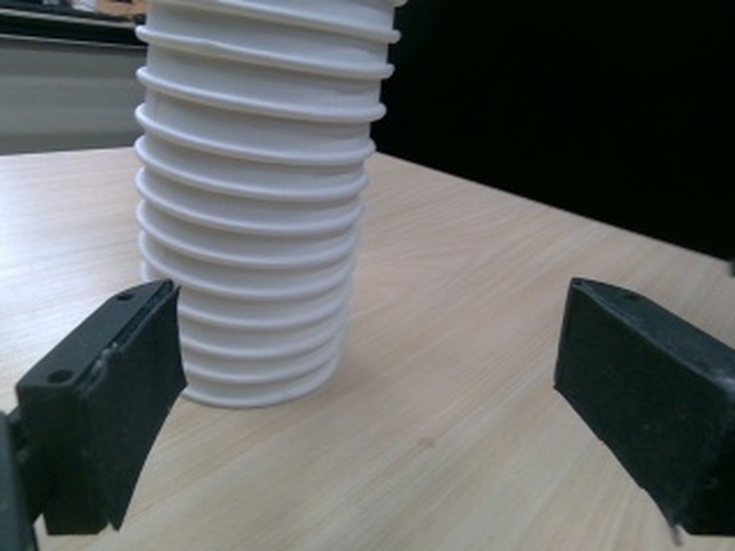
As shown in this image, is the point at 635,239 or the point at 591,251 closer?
the point at 591,251

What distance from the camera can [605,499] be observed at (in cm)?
18.3

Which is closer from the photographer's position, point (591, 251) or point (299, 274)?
point (299, 274)

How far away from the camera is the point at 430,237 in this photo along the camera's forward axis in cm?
39.4

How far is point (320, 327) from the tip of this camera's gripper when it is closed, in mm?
83

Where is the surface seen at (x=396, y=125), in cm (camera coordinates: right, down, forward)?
(4.4, -23.9, 79.8)

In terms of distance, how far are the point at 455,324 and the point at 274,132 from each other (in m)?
0.17

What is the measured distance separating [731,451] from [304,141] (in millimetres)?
125

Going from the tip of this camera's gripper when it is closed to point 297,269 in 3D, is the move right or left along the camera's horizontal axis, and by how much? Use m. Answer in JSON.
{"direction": "left", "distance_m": 0.023}

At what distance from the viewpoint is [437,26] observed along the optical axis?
2.368 ft

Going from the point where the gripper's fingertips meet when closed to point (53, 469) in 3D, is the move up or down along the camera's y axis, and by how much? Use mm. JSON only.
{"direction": "down", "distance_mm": 19}

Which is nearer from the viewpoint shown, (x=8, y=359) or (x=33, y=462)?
(x=33, y=462)

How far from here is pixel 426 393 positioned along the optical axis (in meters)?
0.22

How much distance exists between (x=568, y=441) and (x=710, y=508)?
5.63 inches

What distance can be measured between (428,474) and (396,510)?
0.02 m

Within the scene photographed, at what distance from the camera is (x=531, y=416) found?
21.7 cm

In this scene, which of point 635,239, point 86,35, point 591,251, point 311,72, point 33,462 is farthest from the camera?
point 86,35

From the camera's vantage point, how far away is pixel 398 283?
31.2 cm

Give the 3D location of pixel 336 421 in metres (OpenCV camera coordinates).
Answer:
(-0.012, 0.056, 0.192)

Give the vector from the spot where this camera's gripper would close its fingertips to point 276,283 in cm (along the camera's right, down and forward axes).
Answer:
(-3.0, -0.5, 5.8)

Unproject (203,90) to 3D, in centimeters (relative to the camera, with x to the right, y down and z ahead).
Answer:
(-4.8, -5.4, 14.2)

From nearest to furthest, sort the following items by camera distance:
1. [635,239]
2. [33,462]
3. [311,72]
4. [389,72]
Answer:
[33,462] < [311,72] < [389,72] < [635,239]

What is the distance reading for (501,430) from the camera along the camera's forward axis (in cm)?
20.6

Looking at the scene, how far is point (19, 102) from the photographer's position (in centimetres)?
131.1

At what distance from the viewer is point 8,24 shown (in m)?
1.23

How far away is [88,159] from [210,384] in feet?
1.21

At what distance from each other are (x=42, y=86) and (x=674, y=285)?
1.60m
